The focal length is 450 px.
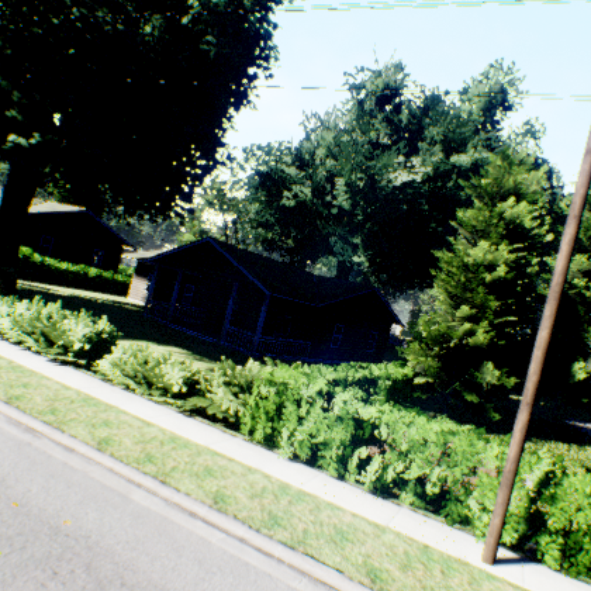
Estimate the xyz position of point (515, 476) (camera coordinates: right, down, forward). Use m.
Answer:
(3.59, 2.94, 6.90)

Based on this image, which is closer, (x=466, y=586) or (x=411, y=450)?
(x=466, y=586)

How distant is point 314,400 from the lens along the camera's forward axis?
31.7 ft

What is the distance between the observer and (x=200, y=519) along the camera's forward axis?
264 inches

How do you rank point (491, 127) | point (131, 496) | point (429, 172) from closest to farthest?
1. point (131, 496)
2. point (429, 172)
3. point (491, 127)

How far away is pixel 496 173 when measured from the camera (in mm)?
18956

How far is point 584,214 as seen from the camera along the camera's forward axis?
116ft

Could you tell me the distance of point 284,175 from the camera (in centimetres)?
3963

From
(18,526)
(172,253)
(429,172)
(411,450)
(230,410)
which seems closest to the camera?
(18,526)

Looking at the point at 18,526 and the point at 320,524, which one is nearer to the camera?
the point at 18,526

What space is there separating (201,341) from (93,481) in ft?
61.0

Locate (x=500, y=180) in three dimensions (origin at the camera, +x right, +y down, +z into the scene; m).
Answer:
(9.05, -5.03, 19.15)

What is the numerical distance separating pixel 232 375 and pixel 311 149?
32.4 m

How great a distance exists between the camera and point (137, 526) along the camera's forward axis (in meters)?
6.20

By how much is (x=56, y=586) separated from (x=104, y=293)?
39.0 metres

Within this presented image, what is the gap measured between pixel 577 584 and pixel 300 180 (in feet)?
117

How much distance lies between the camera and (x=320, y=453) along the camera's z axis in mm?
9194

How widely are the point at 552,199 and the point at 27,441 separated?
64.7m

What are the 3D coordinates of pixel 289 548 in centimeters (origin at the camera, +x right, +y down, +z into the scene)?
(-6, 353, 619)

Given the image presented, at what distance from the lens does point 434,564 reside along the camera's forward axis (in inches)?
256

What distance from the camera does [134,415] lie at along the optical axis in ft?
33.9

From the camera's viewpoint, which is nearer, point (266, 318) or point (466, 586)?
point (466, 586)

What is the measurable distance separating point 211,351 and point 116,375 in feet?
33.5
